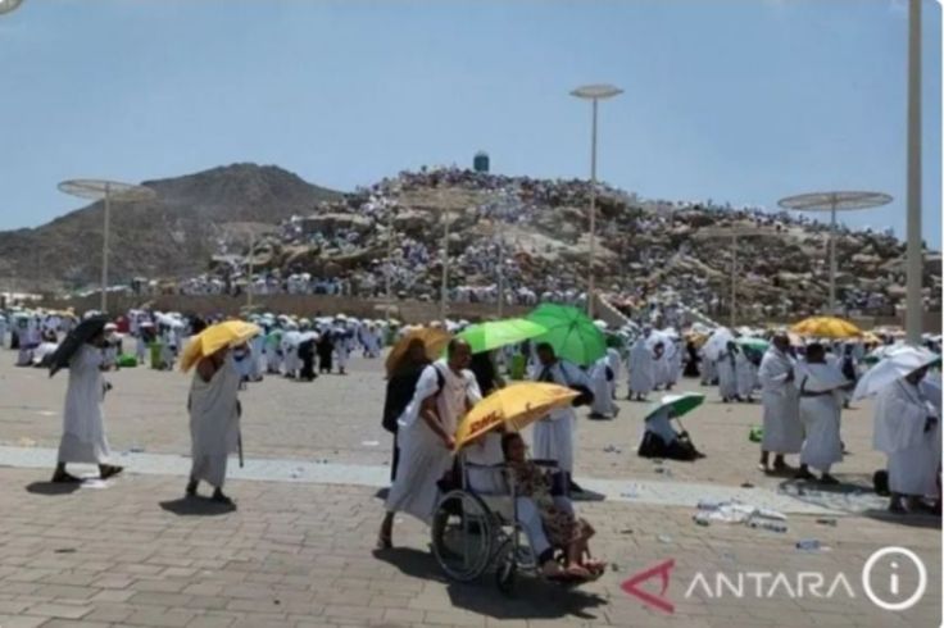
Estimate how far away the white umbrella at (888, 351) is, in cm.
957.0
